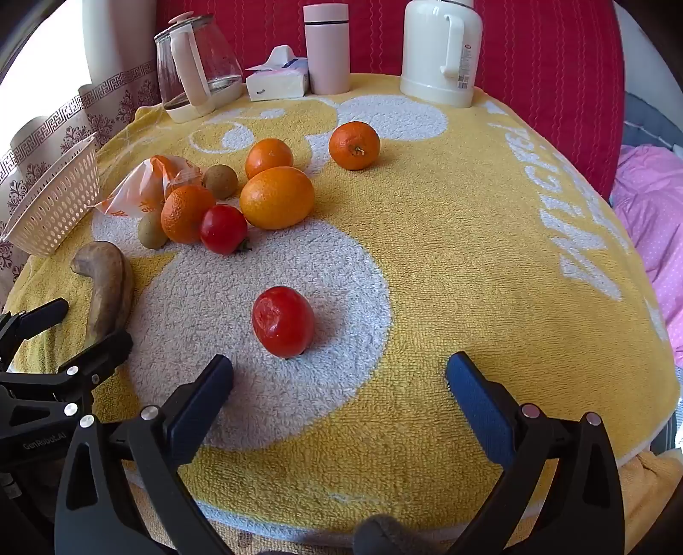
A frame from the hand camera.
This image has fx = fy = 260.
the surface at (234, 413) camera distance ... 98mm
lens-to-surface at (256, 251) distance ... 153mm
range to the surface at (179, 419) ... 61mm
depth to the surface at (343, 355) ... 114mm
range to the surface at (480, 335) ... 115mm
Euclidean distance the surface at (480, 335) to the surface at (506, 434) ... 65mm
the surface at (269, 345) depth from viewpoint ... 102mm
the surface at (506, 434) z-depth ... 56mm
